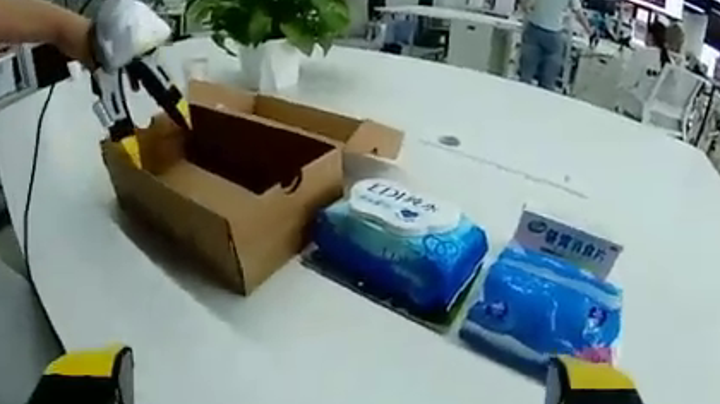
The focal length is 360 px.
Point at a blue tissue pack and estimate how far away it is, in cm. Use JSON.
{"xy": [405, 245], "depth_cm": 28.9}
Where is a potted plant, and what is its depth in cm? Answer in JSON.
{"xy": [280, 11], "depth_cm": 70.3}
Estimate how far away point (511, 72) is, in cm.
312.9
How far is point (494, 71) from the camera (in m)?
3.083
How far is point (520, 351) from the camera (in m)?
0.239
